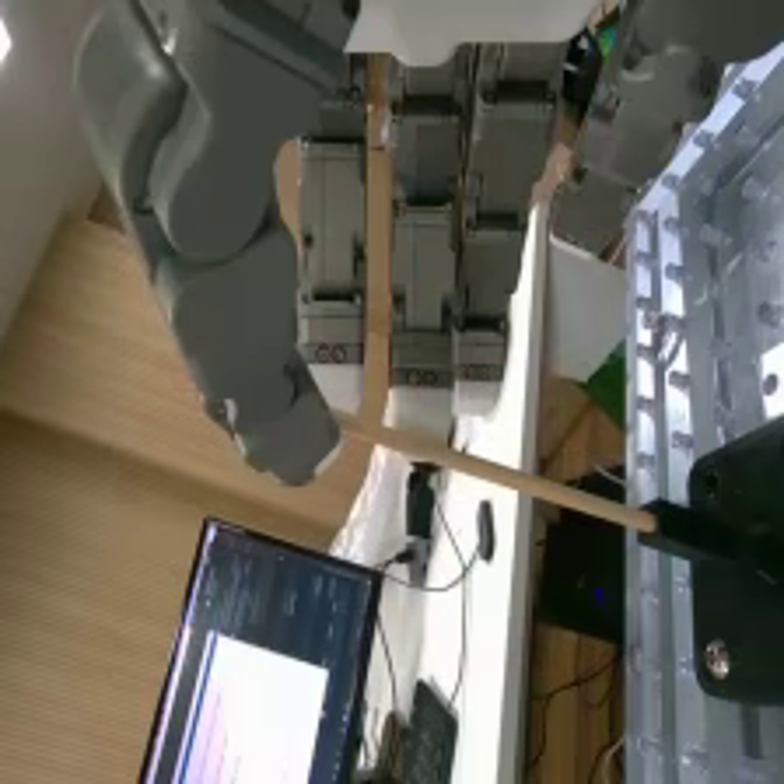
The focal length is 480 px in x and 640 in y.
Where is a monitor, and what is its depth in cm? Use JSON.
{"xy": [264, 649], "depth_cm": 80.3}
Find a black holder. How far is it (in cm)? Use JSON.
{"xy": [708, 533], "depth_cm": 15.8}
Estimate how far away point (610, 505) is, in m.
0.162
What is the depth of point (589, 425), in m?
1.792
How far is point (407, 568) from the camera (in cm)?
97.2
